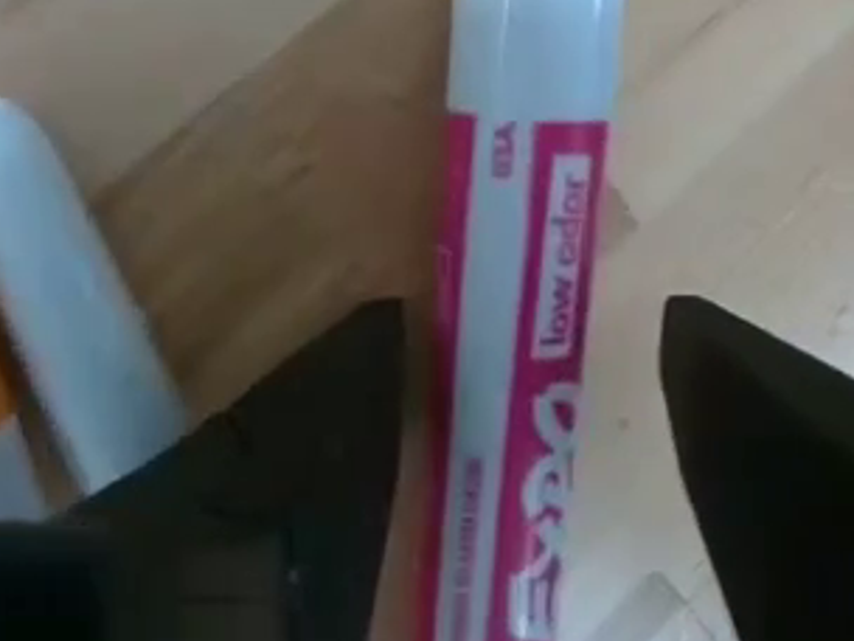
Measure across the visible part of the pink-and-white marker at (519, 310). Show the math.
True size: about 1.4 cm
Endpoints: (439, 306), (585, 315)
Size in the image = sqrt((585 - 439)^2 + (315 - 306)^2) = 146 px
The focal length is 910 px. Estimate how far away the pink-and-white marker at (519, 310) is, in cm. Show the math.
Distance = focal length * true size / size in the image = 910 * 1.4 / 146 = 8.7 cm
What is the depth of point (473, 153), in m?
0.084
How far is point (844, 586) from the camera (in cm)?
6.8
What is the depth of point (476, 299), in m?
0.085
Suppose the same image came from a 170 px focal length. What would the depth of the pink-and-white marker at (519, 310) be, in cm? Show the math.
Distance = focal length * true size / size in the image = 170 * 1.4 / 146 = 1.6 cm
